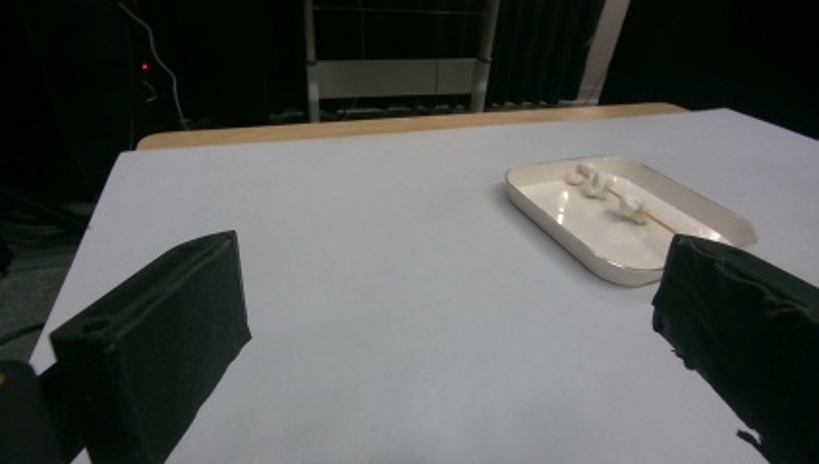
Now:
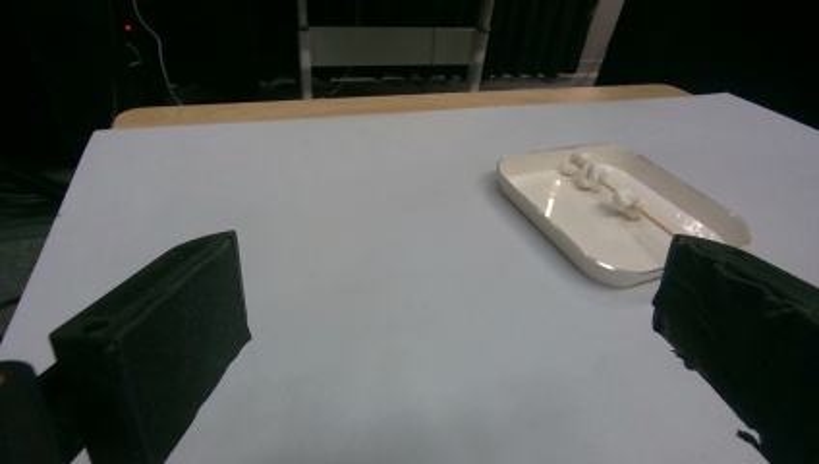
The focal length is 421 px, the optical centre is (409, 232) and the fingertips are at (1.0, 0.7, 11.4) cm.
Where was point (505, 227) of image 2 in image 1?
[515, 232]
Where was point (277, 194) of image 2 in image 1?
[292, 206]
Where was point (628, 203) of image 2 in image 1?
[635, 208]
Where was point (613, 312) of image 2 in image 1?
[624, 310]
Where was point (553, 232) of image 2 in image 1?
[563, 236]
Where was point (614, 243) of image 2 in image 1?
[623, 245]
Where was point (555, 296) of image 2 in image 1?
[567, 295]
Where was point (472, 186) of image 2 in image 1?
[481, 196]
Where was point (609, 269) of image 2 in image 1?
[620, 268]
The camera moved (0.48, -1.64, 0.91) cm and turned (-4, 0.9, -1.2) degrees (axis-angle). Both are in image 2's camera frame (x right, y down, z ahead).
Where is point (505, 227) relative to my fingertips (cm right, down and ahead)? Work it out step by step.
Same point in image 1: (515, 232)
Lens distortion: small
With the camera's turn undone = (515, 232) rotated by (4, -0.9, 1.2) degrees = (509, 205)
Disparity in y = 205 - 227 = -22 px
Pixels from centre = 205 - 232 = -27 px
Depth = (focal length · move down - pixels from centre · move ahead) / disparity = (421 · (-1.64) - (-27) · 0.91) / (-22) = (-690.44 - (-24.57)) / (-22) = -665.87 / (-22) = 30.3 cm
Right of the camera = (x - centre x) · depth / focal length = (505 - 409) · 30.3 / 421 = 6.9 cm
Down from the camera = (y - centre y) · depth / focal length = (227 - 232) · 30.3 / 421 = -0.4 cm
Offset = (right, down, depth) - fingertips = (6.9, -0.4, 30.3) - (1.0, 0.7, 11.4) = (5.9, -1.1, 18.9) cm
Between the fingers? no
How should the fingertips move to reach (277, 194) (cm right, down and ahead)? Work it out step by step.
Same point in image 1: (292, 206)
Lens distortion: small
With the camera's turn undone = (292, 206) rotated by (4, -0.9, 1.2) degrees = (285, 174)
Disparity in y = 174 - 194 = -20 px
Pixels from centre = 174 - 232 = -58 px
Depth = (focal length · move down - pixels from centre · move ahead) / disparity = (421 · (-1.64) - (-58) · 0.91) / (-20) = (-690.44 - (-52.78)) / (-20) = -637.66 / (-20) = 31.9 cm
Right of the camera = (x - centre x) · depth / focal length = (277 - 409) · 31.9 / 421 = -10.0 cm
Down from the camera = (y - centre y) · depth / focal length = (194 - 232) · 31.9 / 421 = -2.9 cm
Offset = (right, down, depth) - fingertips = (-10.0, -2.9, 31.9) - (1.0, 0.7, 11.4) = (-11.0, -3.6, 20.5) cm
Between the fingers? no
